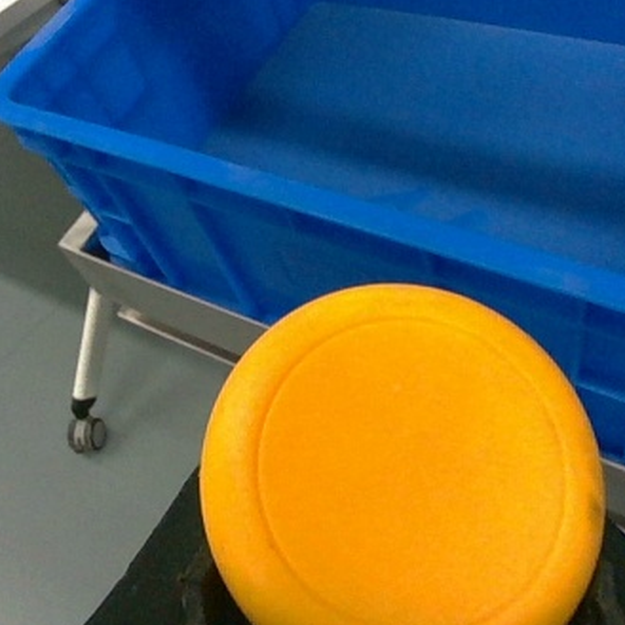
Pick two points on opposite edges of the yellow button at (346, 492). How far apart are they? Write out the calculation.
True size ≈ 3.9 cm
Opposite edges: (200, 492), (605, 492)
Size in the image = 605 - 200 = 405 px
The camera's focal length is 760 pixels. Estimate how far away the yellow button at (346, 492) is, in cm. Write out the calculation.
Distance = focal length · true size / size in the image = 760 · 3.9 / 405 = 7.3 cm
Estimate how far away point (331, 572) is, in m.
0.07
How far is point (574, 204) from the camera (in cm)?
48.6
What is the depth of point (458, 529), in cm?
6.8
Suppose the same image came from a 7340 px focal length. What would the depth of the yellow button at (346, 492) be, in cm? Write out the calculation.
Distance = focal length · true size / size in the image = 7340 · 3.9 / 405 = 70.7 cm
